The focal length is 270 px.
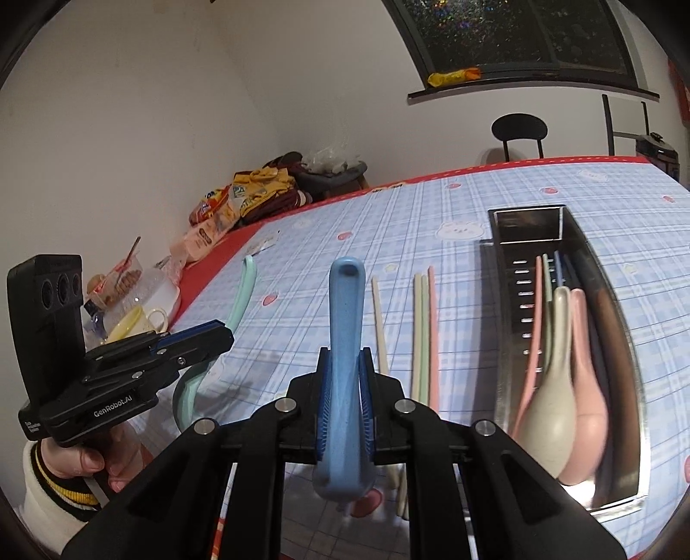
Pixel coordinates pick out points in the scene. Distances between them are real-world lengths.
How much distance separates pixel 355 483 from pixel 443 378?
4.82 inches

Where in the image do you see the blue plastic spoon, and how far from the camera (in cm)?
(344,366), 11.6 cm

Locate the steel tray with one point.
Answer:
[621, 328]

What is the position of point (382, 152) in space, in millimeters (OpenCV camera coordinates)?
(194, -656, 1174)

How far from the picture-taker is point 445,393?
0.552 ft

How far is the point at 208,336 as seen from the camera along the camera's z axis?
0.15 m

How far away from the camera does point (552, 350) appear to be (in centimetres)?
14.1

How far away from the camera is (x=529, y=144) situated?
86.1 centimetres

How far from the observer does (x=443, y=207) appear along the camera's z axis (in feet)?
1.27

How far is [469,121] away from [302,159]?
0.82m

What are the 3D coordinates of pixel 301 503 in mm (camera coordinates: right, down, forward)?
(-29, 150, 136)

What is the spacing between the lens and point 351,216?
0.50 metres

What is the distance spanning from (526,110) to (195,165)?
4.776 feet

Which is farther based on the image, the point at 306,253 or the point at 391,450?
the point at 306,253

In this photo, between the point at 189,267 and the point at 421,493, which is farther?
the point at 189,267

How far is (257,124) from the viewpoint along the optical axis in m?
1.16

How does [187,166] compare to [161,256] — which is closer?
[161,256]

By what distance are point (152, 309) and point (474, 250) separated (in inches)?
20.87

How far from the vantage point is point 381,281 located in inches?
11.90
